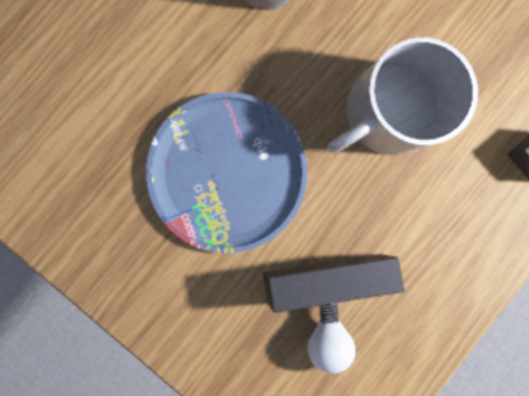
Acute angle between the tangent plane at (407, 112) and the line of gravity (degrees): 90°
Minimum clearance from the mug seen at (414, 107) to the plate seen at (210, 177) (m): 0.024 m
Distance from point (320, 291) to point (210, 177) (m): 0.136 m
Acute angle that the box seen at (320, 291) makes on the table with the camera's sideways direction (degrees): 9°
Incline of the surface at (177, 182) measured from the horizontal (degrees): 0°
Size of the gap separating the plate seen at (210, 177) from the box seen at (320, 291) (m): 0.022 m
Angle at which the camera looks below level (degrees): 84°
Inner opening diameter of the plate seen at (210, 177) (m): 0.130 m
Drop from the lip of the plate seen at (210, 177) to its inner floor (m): 0.008 m
